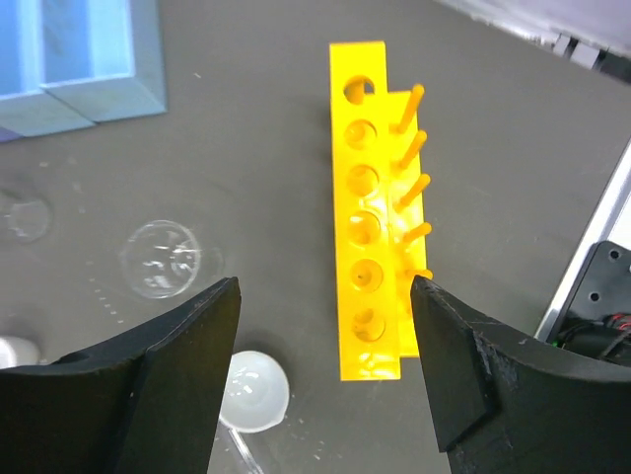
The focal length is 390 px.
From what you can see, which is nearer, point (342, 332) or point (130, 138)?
point (342, 332)

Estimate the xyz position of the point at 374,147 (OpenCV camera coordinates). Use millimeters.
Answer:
(36, -61, 260)

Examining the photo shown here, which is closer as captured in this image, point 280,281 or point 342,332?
point 342,332

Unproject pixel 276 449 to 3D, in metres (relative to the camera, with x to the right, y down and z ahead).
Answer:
(-0.038, 0.184, 0.332)

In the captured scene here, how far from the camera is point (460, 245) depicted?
0.340m

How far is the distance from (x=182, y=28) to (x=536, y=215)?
1.247ft

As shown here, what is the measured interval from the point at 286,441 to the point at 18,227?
0.323 meters

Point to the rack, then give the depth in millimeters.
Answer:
(370, 206), 255 millimeters

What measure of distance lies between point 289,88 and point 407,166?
13.6 centimetres

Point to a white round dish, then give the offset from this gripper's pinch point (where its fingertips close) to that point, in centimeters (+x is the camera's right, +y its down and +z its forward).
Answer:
[250,390], offset (-6.0, 10.9, 17.4)

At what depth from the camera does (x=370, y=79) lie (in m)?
0.265

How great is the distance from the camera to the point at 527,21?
38.7 cm

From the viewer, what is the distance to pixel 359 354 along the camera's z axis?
9.67 inches

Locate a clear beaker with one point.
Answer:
(160, 259)

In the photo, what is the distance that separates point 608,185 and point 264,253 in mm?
313

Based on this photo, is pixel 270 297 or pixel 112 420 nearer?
pixel 112 420

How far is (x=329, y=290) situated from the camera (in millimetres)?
343

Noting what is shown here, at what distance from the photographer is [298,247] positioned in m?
0.349

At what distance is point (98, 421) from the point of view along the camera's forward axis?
2.37 inches

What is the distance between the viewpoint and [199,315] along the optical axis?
105 millimetres
